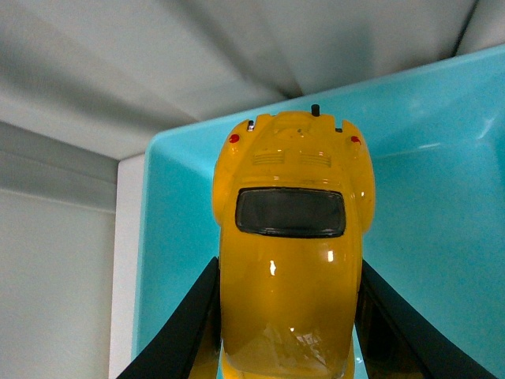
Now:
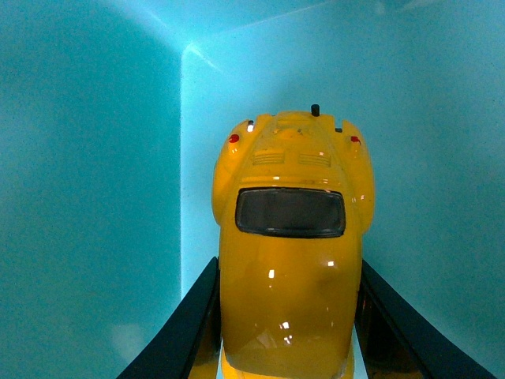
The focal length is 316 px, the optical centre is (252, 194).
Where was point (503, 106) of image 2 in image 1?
[388, 227]
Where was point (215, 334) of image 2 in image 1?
on the gripper
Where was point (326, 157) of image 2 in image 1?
moved
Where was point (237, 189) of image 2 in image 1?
moved
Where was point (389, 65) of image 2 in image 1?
hidden
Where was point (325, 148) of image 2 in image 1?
moved
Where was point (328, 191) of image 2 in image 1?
moved
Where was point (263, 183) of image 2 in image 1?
moved
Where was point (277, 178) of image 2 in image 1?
moved
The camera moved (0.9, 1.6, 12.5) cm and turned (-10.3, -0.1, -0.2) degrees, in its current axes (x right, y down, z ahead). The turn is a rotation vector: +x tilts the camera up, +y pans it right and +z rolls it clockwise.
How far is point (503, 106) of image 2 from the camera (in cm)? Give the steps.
Same point in image 1: (388, 227)
Lens distortion: small
Without the rotation = (388, 227) rotated by (10.3, 0.1, 0.2) degrees = (388, 171)
Disparity in x = 388 - 503 = -115 px
Pixels from centre = 388 - 252 = 136 px
Depth = (focal length × move right - pixels from centre × move ahead) / disparity = (316 × 0.9 - 136 × 12.5) / (-115) = (284.4 - 1700) / (-115) = -1415.6 / (-115) = 12.3 cm
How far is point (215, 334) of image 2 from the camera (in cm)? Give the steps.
Same point in image 1: it moves with the camera, so can't triangulate
Depth by eye ≈ 8.0 cm
